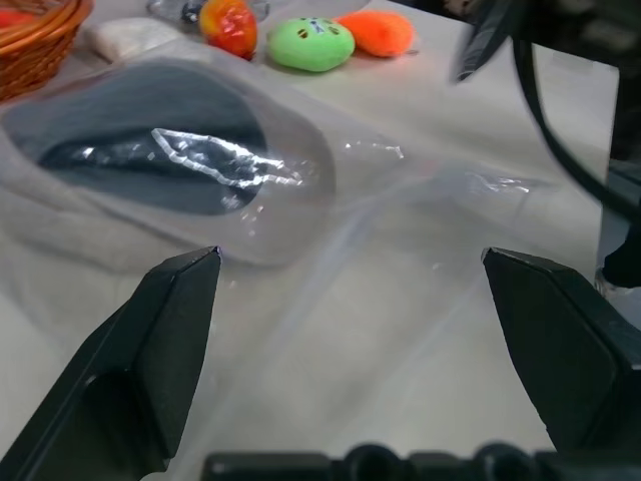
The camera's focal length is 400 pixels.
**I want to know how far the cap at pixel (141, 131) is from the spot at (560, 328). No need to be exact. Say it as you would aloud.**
twenty-three centimetres

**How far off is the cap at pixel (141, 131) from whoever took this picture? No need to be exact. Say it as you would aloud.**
twenty-three centimetres

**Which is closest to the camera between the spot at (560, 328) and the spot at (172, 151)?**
the spot at (560, 328)

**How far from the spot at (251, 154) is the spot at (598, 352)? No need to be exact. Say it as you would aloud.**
twenty-three centimetres

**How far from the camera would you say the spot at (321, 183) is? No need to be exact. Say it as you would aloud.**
thirty centimetres

